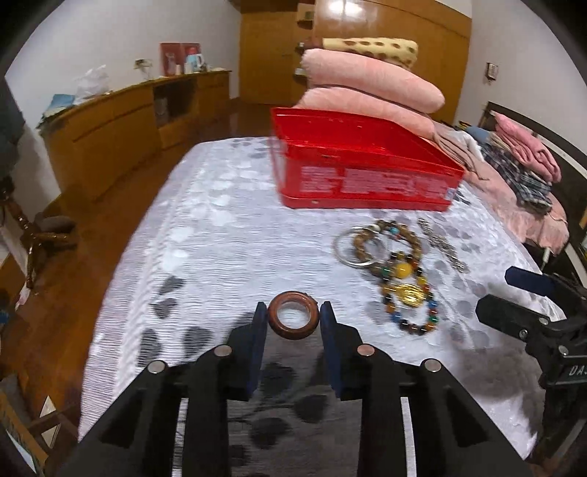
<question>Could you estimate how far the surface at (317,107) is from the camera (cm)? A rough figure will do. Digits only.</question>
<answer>82</answer>
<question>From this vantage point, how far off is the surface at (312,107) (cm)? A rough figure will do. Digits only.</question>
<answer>83</answer>
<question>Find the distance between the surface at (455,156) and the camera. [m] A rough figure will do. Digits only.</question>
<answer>0.71</answer>
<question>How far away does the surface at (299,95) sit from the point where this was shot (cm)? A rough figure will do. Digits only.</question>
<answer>301</answer>
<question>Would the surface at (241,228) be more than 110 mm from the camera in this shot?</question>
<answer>yes</answer>
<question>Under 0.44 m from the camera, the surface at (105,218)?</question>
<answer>no</answer>
